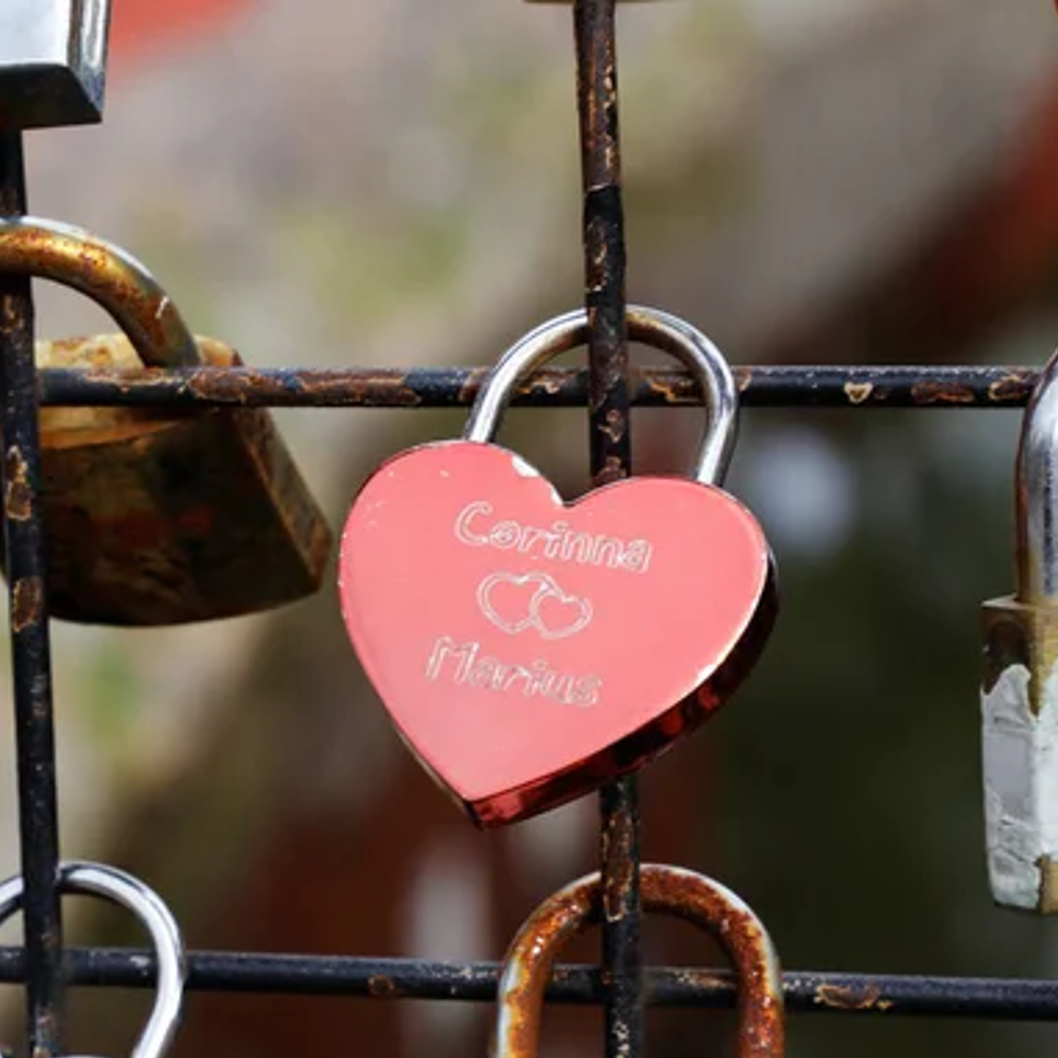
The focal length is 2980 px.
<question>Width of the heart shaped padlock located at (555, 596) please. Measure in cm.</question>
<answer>4.2 cm</answer>
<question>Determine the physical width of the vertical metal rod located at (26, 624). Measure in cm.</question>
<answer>0.3 cm</answer>
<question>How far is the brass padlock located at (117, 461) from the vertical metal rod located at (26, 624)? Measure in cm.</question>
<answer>2.9 cm</answer>
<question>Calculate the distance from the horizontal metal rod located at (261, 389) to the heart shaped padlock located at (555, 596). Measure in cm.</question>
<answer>4.0 cm</answer>
